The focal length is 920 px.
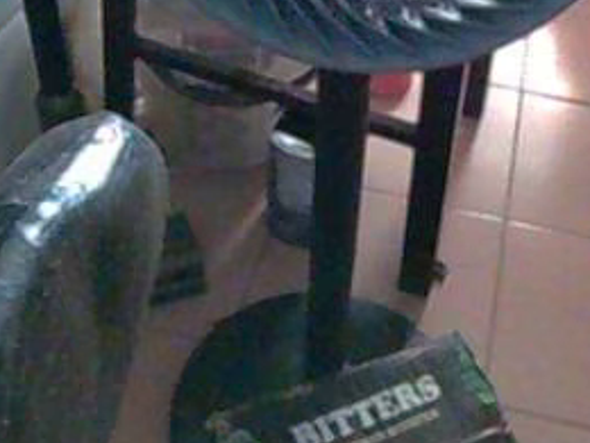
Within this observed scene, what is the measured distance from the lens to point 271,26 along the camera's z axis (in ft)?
1.332

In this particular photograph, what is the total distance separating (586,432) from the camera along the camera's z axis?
2.948 feet

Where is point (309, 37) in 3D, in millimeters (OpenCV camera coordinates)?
(7, -82, 409)

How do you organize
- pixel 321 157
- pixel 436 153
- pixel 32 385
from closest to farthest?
pixel 32 385 < pixel 321 157 < pixel 436 153

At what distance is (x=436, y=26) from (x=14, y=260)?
0.353 metres

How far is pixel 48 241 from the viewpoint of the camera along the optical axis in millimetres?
75

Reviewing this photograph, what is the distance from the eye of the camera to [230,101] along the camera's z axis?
996 mm

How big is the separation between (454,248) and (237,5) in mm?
699

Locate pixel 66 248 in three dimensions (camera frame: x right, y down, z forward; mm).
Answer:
(-18, 2, 77)

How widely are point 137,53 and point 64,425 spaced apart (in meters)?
0.896

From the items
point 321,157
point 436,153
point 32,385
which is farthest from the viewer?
point 436,153

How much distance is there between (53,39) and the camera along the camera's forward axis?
875mm

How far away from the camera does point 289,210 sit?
1.008m

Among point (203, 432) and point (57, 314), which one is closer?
point (57, 314)

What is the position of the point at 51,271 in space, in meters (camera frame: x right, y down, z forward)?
(-0.019, 0.004, 0.074)

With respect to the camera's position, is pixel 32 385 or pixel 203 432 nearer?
pixel 32 385

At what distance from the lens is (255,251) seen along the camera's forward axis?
40.82 inches

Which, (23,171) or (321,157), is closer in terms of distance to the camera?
(23,171)

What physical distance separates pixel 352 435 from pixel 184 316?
30.4cm

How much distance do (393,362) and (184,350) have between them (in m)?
0.266

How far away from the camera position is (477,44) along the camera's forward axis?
404 millimetres

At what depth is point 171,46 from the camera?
0.932m

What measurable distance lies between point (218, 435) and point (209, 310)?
27.1 centimetres
